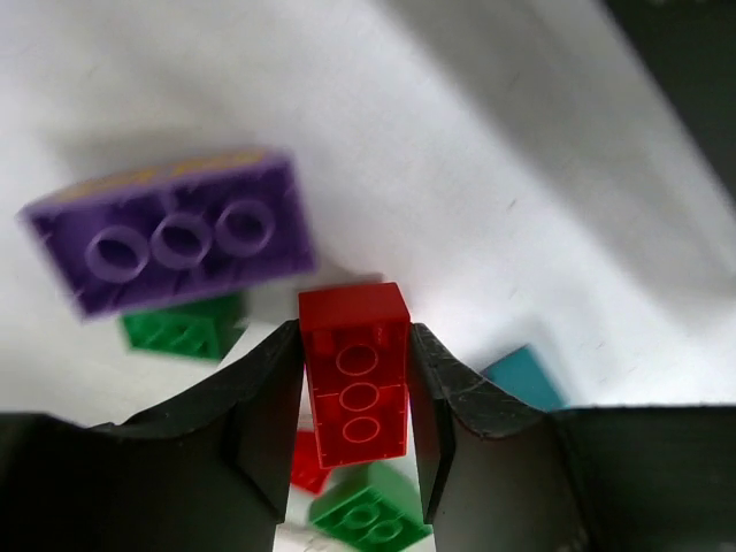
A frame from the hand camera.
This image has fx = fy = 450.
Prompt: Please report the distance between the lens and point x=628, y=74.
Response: Point x=628, y=74 appears at a camera distance of 5.1 inches.

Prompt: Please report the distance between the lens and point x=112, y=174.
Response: Point x=112, y=174 appears at a camera distance of 4.8 inches.

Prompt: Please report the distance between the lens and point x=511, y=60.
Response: Point x=511, y=60 appears at a camera distance of 4.8 inches.

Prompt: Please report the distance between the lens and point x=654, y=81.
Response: Point x=654, y=81 appears at a camera distance of 4.5 inches.

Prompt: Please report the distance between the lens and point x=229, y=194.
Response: Point x=229, y=194 appears at a camera distance of 4.4 inches.

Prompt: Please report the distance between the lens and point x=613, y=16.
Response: Point x=613, y=16 appears at a camera distance of 4.2 inches.

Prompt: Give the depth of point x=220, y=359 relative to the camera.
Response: The range from the camera to point x=220, y=359 is 5.4 inches.

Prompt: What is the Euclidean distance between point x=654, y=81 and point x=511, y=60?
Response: The distance separating point x=654, y=81 and point x=511, y=60 is roughly 1.4 inches.

